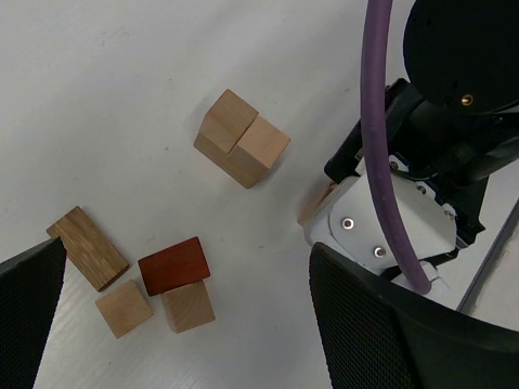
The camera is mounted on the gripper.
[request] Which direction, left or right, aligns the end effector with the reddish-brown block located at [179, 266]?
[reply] left
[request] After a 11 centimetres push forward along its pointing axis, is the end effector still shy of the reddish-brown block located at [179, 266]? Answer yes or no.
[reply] no
